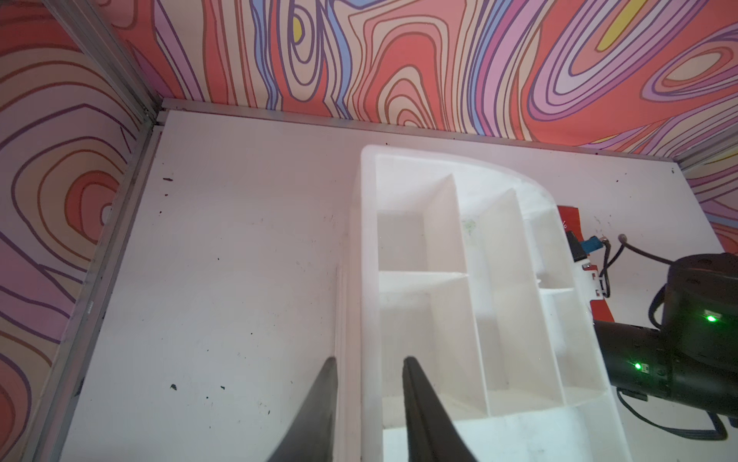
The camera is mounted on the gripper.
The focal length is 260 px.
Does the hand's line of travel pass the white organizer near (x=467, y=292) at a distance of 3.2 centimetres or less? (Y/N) N.
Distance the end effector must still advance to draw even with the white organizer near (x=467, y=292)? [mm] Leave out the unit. 58
